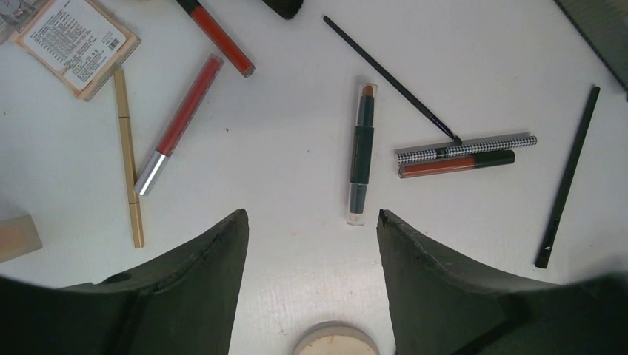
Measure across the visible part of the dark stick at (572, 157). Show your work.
Real size: about 17.5 cm
Edges: (540, 268), (594, 86)
Size in pixels = sqrt((594 - 540)^2 + (268 - 86)^2) = 190 px
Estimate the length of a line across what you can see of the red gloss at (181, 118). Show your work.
Real size: about 9.1 cm
Edges: (162, 153), (217, 57)
Size in pixels = sqrt((217 - 162)^2 + (153 - 57)^2) = 111 px
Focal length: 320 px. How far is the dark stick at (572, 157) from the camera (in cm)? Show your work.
Distance from the camera = focal length * real size / size in pixels = 320 * 17.5 / 190 = 29.5 cm
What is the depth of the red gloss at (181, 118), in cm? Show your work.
Distance from the camera = focal length * real size / size in pixels = 320 * 9.1 / 111 = 26.2 cm
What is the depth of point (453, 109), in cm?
28.6
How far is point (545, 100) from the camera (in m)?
0.29
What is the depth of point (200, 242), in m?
0.10
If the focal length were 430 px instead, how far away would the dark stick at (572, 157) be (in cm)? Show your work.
Distance from the camera = focal length * real size / size in pixels = 430 * 17.5 / 190 = 39.6 cm
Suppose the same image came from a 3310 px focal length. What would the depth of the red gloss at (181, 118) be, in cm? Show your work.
Distance from the camera = focal length * real size / size in pixels = 3310 * 9.1 / 111 = 271.4 cm
